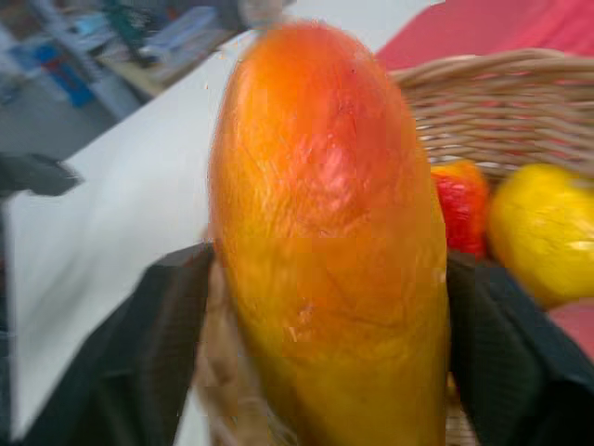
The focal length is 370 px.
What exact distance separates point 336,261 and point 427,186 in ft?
0.09

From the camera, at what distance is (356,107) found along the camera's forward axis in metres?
0.07

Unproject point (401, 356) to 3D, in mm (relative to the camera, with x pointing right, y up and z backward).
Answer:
(20, -24, -66)

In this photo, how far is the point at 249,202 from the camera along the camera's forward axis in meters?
0.07

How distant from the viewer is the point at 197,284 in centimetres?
8.1

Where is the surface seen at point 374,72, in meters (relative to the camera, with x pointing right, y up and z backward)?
(0.017, 0.032, -0.077)

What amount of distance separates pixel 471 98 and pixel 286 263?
0.16 m

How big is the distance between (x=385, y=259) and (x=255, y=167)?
0.095ft

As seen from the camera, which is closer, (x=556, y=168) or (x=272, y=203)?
(x=272, y=203)

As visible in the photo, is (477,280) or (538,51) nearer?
(477,280)

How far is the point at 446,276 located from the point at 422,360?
2.1 centimetres

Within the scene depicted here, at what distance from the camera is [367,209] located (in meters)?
0.07

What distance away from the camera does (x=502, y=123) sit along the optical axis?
0.18m

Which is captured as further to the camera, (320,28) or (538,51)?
(538,51)

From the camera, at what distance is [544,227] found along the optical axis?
146 millimetres

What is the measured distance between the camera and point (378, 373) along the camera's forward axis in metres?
0.07

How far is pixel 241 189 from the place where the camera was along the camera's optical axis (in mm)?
70

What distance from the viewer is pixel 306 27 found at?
80mm

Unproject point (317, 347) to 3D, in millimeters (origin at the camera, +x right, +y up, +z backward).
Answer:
(5, -22, -64)

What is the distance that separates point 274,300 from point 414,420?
0.04m
